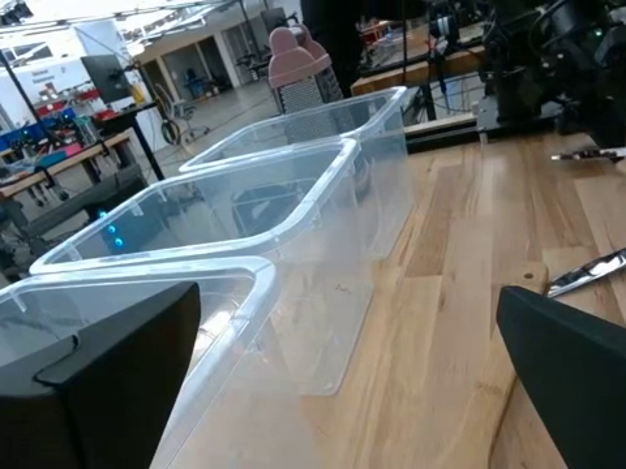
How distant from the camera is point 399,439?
269 millimetres

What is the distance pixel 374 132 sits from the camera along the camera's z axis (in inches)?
16.21

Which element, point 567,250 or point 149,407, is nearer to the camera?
point 149,407

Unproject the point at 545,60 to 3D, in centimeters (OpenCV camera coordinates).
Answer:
(27.5, -20.5, 49.4)

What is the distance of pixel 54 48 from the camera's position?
13.940 ft

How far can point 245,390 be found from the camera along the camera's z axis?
0.205 m

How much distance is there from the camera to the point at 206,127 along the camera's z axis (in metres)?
4.583

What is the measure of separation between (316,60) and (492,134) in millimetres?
320

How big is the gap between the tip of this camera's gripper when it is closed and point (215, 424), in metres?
0.110

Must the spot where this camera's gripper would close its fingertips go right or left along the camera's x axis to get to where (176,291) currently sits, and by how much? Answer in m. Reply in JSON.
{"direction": "left", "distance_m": 0.043}

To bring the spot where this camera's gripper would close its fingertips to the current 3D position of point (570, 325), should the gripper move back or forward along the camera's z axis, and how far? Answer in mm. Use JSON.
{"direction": "back", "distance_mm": 28}

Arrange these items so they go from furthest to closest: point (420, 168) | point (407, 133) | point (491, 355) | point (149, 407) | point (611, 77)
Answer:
point (407, 133), point (420, 168), point (611, 77), point (491, 355), point (149, 407)

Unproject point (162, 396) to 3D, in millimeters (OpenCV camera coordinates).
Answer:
(-31, 33, 86)

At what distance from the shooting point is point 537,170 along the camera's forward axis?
20.64 inches

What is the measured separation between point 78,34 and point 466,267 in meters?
5.210

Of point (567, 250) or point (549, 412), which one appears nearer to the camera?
point (549, 412)

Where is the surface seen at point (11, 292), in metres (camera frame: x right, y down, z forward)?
(-0.225, 0.043, 0.312)

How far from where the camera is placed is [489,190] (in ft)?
1.703

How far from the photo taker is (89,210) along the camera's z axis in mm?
3108

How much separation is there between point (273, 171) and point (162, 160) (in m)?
4.350

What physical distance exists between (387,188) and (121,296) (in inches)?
12.26

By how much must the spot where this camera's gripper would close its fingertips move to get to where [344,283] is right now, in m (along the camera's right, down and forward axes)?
(0.016, 0.021, 0.245)

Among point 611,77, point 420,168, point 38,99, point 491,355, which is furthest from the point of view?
point 38,99

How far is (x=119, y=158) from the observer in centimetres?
354.1

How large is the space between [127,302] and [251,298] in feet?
0.455

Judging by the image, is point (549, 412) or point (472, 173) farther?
point (472, 173)

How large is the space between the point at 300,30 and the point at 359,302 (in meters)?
0.401
